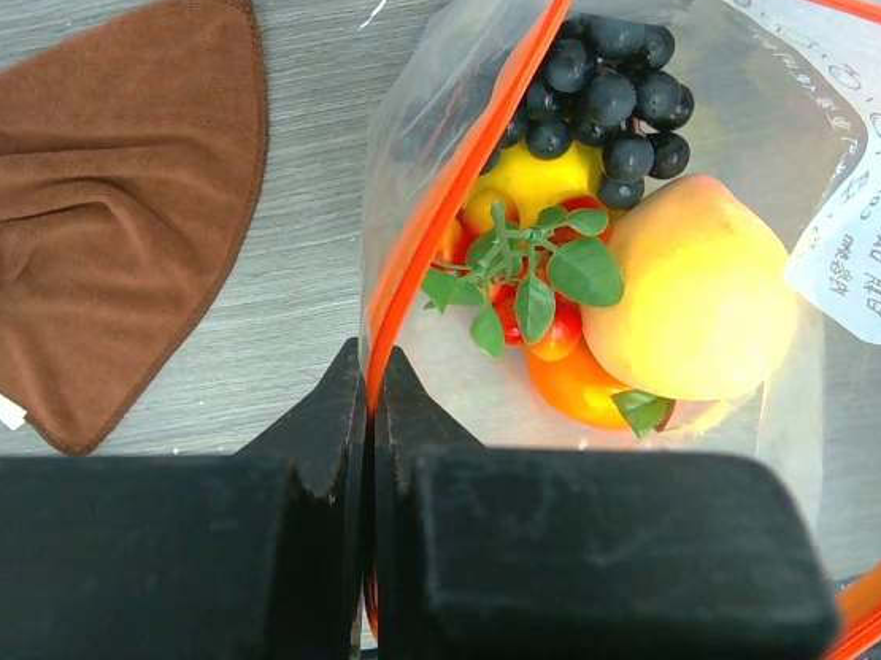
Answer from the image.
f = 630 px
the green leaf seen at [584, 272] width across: 2.2 cm
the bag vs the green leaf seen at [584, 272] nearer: the green leaf
